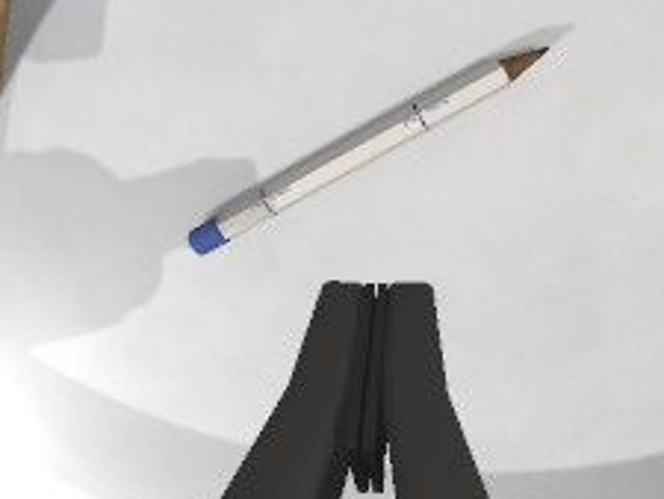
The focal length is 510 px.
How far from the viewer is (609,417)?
219 mm

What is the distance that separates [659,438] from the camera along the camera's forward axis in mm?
226

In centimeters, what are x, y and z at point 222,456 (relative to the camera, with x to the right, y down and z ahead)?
(-5.9, 10.8, 24.8)

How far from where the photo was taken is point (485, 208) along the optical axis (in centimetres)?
17.8

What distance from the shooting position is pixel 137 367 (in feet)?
0.75

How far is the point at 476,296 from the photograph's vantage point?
19.4cm

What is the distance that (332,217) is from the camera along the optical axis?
185 millimetres

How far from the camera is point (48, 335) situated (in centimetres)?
23.0

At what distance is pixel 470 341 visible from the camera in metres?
0.20

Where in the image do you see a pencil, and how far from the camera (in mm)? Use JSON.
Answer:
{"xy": [361, 152], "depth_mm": 164}
